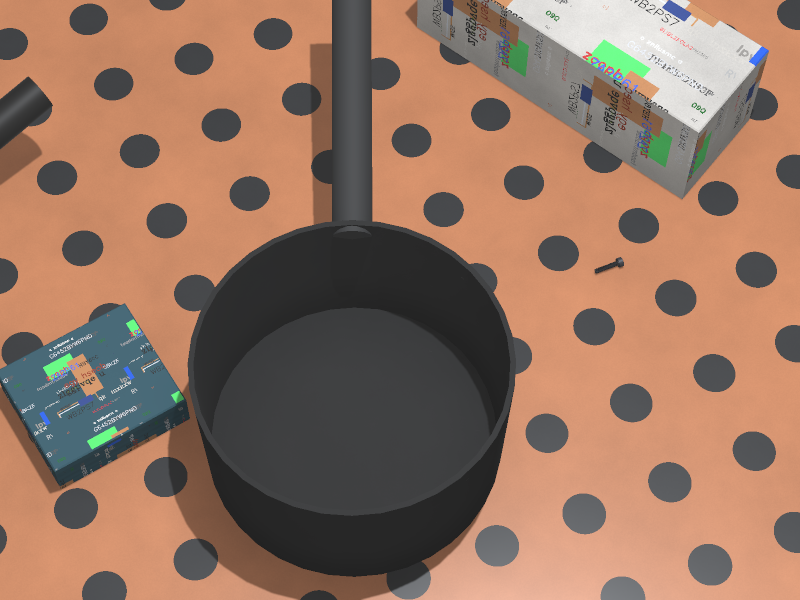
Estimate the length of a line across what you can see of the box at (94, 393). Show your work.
Actual span ~ 8.2 cm
Edges: (27, 431), (159, 358)
Apparent span = sqrt((159 - 27)**2 + (431 - 358)**2) = 151 px
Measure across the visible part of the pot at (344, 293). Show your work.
Actual span ~ 15.2 cm
Edges: (188, 361), (450, 249)
Apparent span = sqrt((450 - 188)**2 + (361 - 249)**2) = 285 px
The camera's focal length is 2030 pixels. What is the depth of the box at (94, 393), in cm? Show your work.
Distance from the camera = focal length * actual span / apparent span = 2030 * 8.2 / 151 = 110.2 cm
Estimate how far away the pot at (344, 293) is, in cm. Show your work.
Distance from the camera = focal length * actual span / apparent span = 2030 * 15.2 / 285 = 108.3 cm
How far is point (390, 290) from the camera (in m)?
1.145
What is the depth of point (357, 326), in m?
1.163
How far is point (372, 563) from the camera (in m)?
1.079
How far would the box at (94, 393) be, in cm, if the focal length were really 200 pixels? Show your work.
Distance from the camera = focal length * actual span / apparent span = 200 * 8.2 / 151 = 10.9 cm
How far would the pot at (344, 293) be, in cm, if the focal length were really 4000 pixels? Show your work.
Distance from the camera = focal length * actual span / apparent span = 4000 * 15.2 / 285 = 213.3 cm
